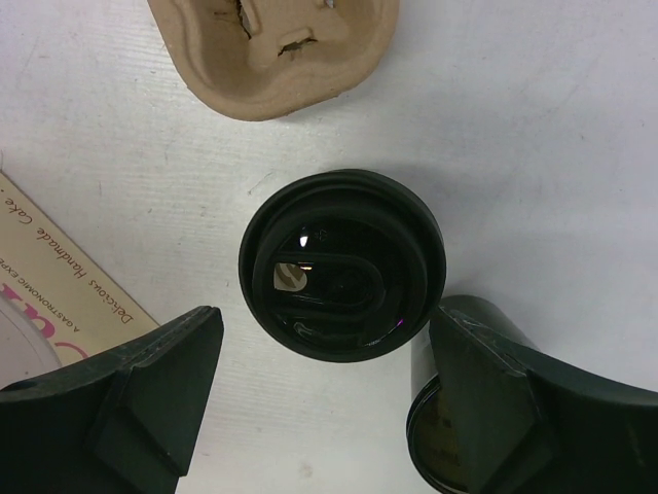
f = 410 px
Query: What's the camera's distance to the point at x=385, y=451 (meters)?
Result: 0.327
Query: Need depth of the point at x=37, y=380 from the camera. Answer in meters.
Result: 0.075
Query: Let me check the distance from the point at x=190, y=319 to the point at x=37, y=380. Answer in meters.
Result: 0.049
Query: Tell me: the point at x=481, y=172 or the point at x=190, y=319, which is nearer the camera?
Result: point at x=190, y=319
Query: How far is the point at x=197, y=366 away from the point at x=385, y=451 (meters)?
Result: 0.259
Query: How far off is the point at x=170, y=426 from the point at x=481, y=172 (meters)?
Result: 0.218
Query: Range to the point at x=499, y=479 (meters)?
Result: 0.089
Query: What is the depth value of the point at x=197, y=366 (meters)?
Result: 0.121
